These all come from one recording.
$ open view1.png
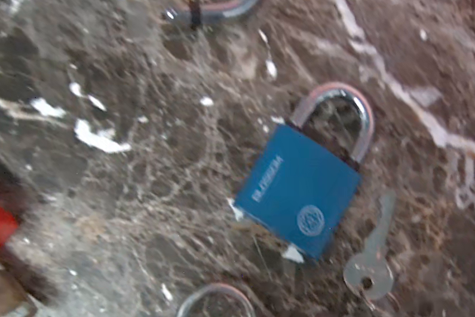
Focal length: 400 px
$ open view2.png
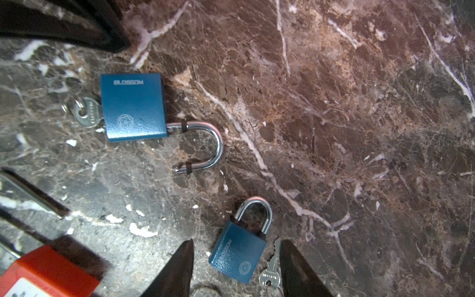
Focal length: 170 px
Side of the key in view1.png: right.
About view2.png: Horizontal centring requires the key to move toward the right.
